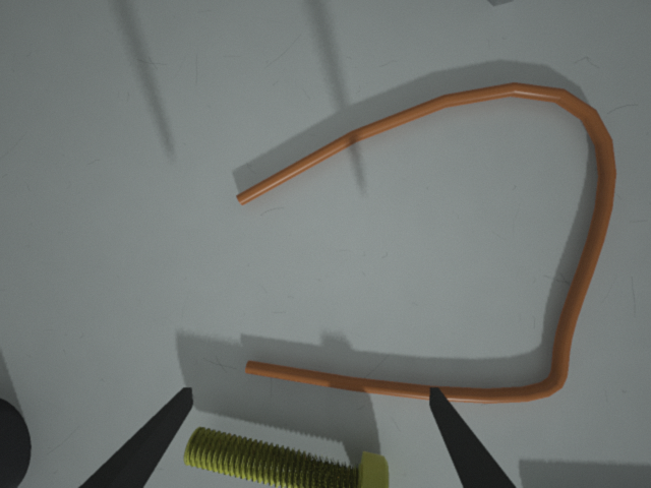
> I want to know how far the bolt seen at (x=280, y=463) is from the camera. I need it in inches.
5.1 inches.
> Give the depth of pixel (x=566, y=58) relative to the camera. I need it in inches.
5.6 inches.
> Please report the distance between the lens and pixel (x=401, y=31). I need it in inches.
6.0 inches.
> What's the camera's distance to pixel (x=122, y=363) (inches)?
6.3 inches.
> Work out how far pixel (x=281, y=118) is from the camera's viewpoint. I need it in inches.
6.2 inches.
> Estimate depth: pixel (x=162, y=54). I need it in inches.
6.6 inches.
